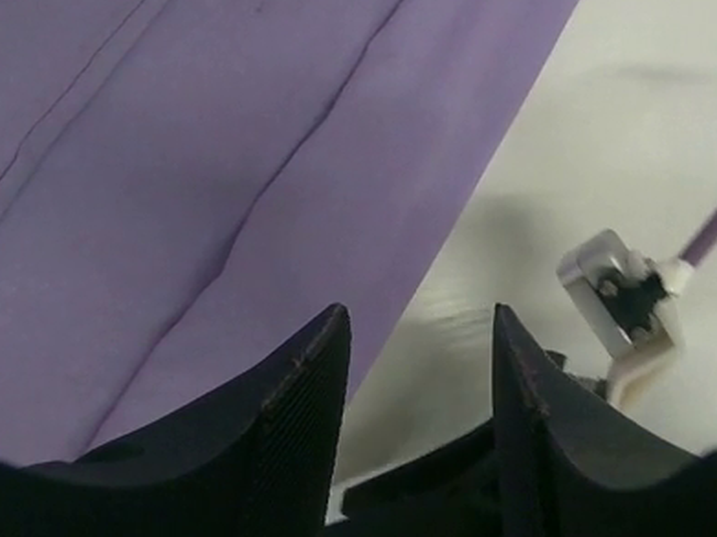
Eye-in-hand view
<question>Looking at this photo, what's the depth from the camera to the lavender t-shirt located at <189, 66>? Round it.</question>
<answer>About 10 in.</answer>
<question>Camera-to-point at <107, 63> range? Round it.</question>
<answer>About 10 in.</answer>
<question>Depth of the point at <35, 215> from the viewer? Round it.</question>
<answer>About 10 in.</answer>
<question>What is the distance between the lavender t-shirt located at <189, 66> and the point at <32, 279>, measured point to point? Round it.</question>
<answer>About 4 in.</answer>
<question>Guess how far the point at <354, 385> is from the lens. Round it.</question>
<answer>About 13 in.</answer>
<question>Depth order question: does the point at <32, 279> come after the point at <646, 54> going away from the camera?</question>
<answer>No.</answer>
